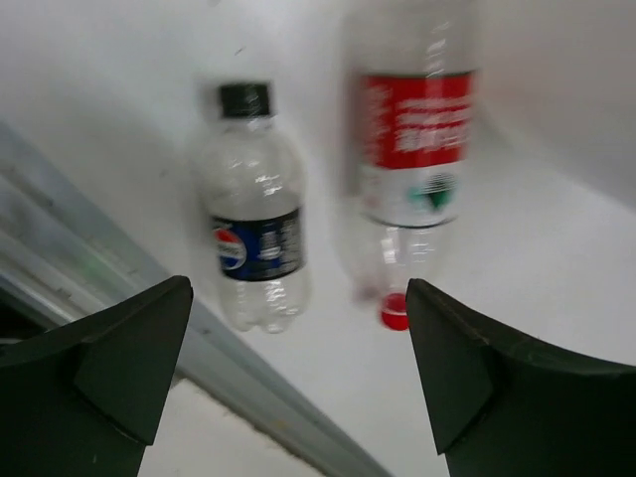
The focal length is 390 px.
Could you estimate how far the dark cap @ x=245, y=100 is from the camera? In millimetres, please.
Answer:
225 mm.
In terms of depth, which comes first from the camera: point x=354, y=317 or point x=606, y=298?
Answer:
Point x=354, y=317.
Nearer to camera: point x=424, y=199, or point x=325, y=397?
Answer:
Point x=424, y=199.
